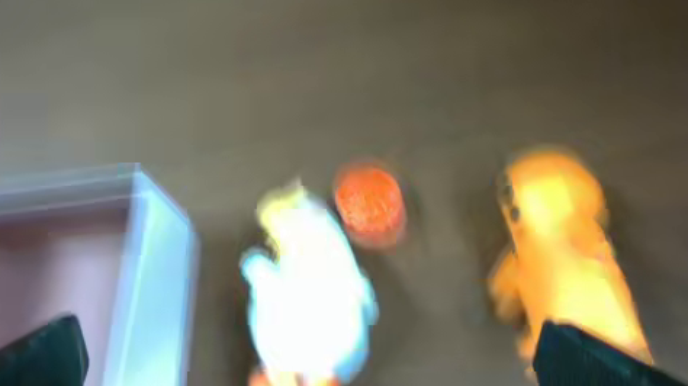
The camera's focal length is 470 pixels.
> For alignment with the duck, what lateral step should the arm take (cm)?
1 cm to the left.
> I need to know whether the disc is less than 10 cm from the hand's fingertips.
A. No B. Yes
A. No
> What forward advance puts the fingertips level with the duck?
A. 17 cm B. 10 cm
A. 17 cm
